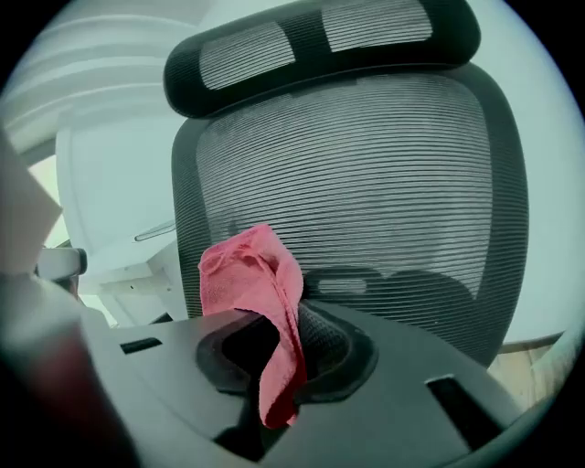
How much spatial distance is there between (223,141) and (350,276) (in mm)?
229

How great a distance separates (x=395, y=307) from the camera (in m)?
0.097

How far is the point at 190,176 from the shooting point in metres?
0.180

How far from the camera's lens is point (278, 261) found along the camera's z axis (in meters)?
0.101

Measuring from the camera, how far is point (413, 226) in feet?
0.306

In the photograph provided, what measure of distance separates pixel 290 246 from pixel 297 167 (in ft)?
0.251

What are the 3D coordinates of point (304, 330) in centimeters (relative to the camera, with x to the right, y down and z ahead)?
(0.9, 7.1, 8.7)

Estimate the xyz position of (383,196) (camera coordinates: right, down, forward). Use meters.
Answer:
(0.075, -0.029, 0.101)

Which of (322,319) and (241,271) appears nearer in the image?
(322,319)

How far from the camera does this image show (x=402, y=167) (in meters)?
0.093

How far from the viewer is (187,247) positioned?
175mm

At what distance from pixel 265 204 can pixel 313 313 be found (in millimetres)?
108

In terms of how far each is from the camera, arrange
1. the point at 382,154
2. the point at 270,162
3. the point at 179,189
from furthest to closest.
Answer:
the point at 179,189
the point at 270,162
the point at 382,154

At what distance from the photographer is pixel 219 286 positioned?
111mm

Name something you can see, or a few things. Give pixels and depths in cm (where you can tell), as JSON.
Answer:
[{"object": "headrest", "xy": [320, 41]}, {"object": "pink cloth", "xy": [249, 280], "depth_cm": 10.7}]

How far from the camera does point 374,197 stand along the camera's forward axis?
10.4 centimetres

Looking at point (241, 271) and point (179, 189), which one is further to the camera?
point (179, 189)

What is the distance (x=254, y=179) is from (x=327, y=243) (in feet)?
0.337
